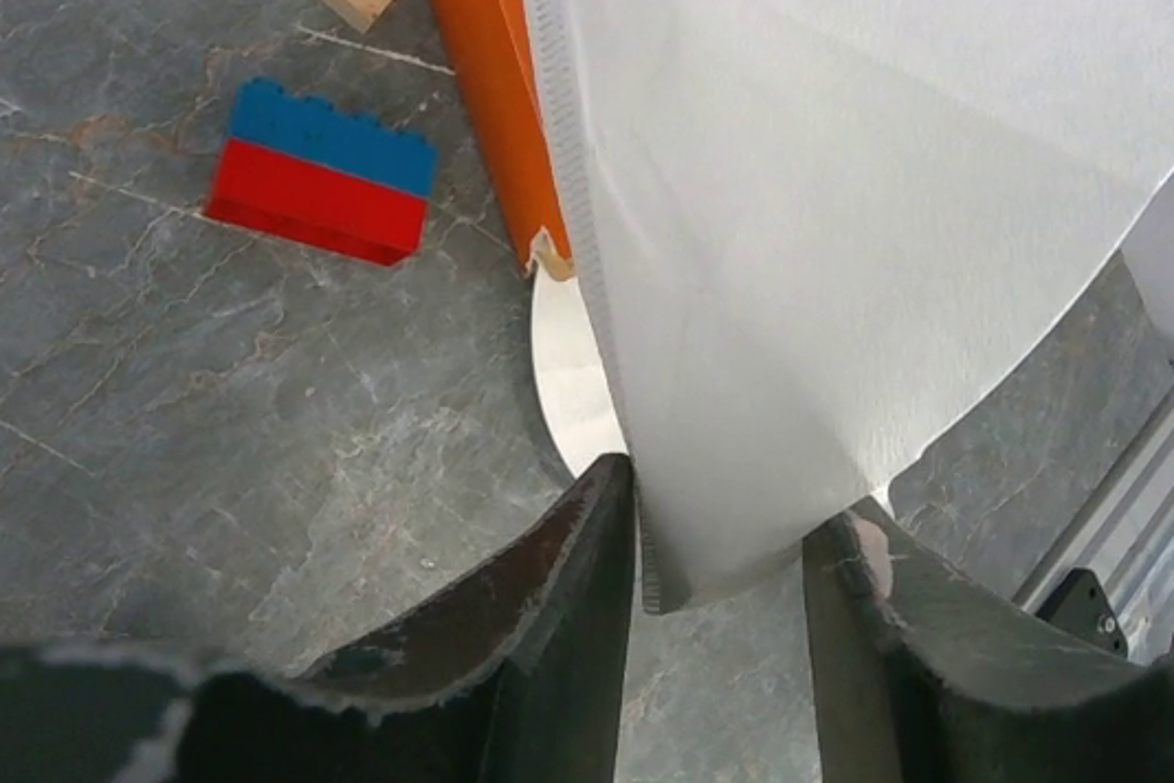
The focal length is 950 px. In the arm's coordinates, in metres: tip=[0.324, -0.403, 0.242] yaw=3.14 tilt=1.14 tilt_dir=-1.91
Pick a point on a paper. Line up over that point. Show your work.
Paper: at (884, 80)
Going straight down, the gripper lands at: (352, 492)
Error right in the picture ≈ -0.005 m, after correcting for the viewing angle (in raw pixels, the point is right of the landing spot)
Error up in the picture ≈ 0.047 m
Picture right, in the arm's axes = (cos(yaw), sin(yaw)) = (cos(3.14), sin(3.14)) = (-1.000, 0.002)
Picture up, in the arm's axes = (-sin(yaw), cos(yaw)) = (-0.002, -1.000)
Move = error right * picture right + error up * picture up = -0.005 * (-1.000, 0.002) + 0.047 * (-0.002, -1.000) = (0.005, -0.047) m
Goal = tip + move = (0.324, -0.403) + (0.005, -0.047) = (0.329, -0.450) m
Distance to move = sqrt(0.005^2 + (-0.047)^2) = 0.047 m
Lined up before moving (within 0.02 m)? 0.047 >= 0.02, so no
